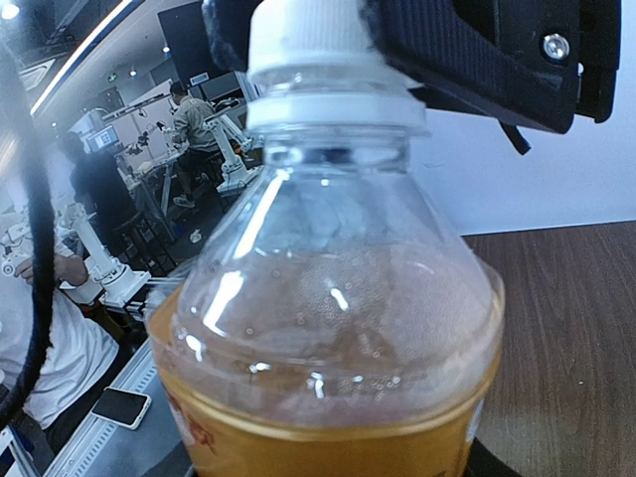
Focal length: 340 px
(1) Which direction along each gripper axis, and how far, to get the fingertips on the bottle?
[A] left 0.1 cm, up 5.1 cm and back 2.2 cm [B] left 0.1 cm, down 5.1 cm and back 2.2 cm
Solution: A
